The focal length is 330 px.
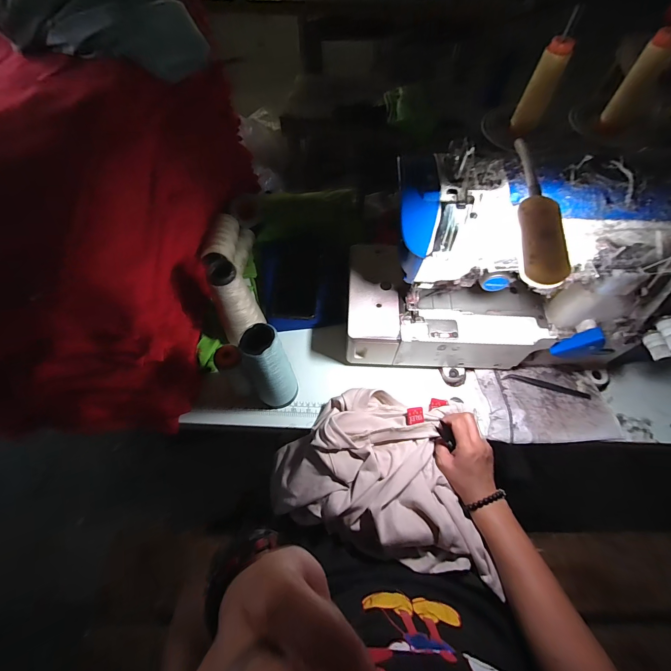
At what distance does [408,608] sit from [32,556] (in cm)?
139.4

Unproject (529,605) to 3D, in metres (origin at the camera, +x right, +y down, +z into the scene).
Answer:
(0.228, 0.319, 0.382)

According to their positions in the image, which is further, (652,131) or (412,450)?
(652,131)

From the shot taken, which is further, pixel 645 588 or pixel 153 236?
pixel 645 588

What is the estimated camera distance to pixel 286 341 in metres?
0.590

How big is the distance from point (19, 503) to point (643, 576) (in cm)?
166.7

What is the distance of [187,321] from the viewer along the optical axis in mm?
511

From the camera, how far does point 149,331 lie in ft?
1.328

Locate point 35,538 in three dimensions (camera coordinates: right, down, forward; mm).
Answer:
(-1002, 681, 1060)

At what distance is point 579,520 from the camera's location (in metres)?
1.028

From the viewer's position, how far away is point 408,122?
1.316 meters

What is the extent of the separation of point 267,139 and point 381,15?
71.1 cm

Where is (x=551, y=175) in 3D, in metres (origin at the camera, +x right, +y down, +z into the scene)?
(0.205, -0.151, 0.331)

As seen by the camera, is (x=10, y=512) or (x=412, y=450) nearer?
(x=412, y=450)

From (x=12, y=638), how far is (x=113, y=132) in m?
1.576

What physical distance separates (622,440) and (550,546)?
263 millimetres

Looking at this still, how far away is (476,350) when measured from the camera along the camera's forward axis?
0.544 m

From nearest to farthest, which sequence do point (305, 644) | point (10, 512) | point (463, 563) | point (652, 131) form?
point (305, 644) < point (463, 563) < point (652, 131) < point (10, 512)

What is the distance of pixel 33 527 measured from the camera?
3.483 feet

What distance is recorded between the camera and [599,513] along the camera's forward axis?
1030 mm

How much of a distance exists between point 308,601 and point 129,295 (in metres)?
0.398

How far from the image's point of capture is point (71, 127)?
0.368 m

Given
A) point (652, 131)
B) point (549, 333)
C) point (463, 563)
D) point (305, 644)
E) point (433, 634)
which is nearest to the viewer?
point (305, 644)
